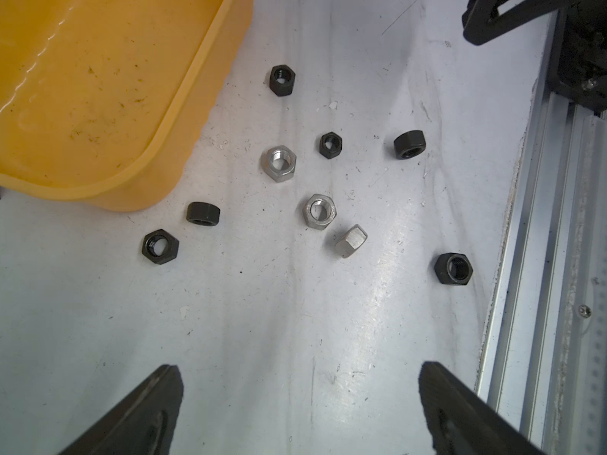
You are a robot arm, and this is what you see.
Taking depth into account, the spot at pixel x=218, y=15 and the spot at pixel x=5, y=209 are nineteen centimetres apart.
Taking depth into account, the spot at pixel x=303, y=72 and the spot at pixel x=243, y=346 are twenty-two centimetres apart.
Taking depth into account, the spot at pixel x=172, y=42 and the spot at pixel x=300, y=58 are eleven centimetres apart.
The estimated depth of the spot at pixel x=5, y=209 from the camera is seventeen centimetres.
Looking through the camera, the spot at pixel x=303, y=72 is about twenty-three centimetres away.
Between the spot at pixel x=300, y=58 and the spot at pixel x=243, y=346, the object deeper in the scene is the spot at pixel x=300, y=58.
From the lens, the spot at pixel x=218, y=15 is about fifteen centimetres away.
